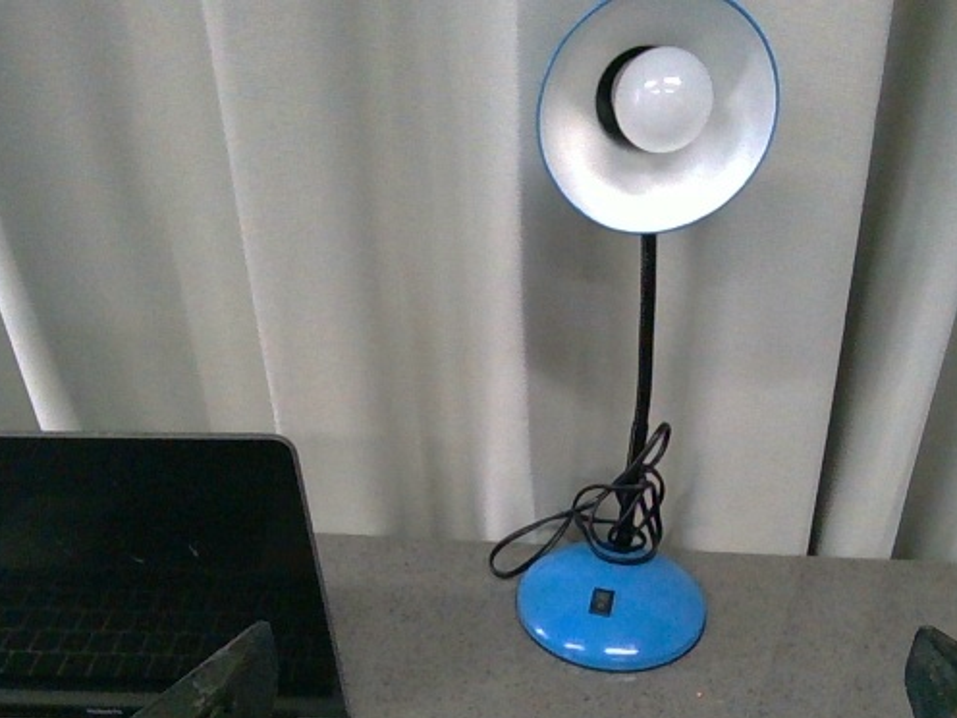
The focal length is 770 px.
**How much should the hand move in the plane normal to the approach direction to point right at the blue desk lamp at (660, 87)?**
6cm right / 5cm up

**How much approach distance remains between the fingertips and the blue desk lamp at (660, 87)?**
34cm

